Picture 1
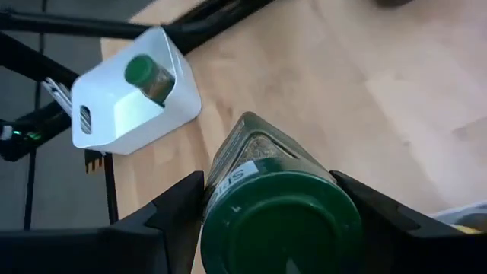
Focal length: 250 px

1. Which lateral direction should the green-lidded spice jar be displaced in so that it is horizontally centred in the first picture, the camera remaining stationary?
right
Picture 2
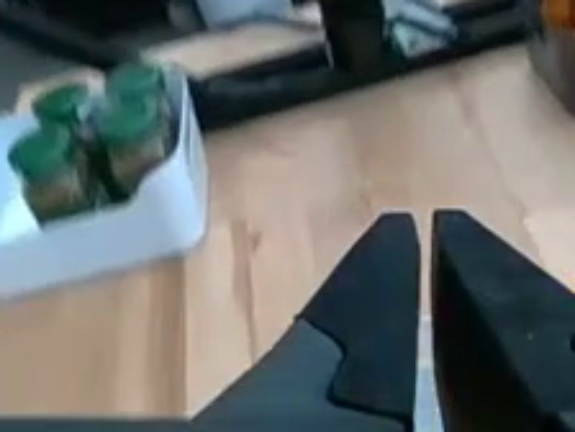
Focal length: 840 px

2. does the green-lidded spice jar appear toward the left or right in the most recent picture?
left
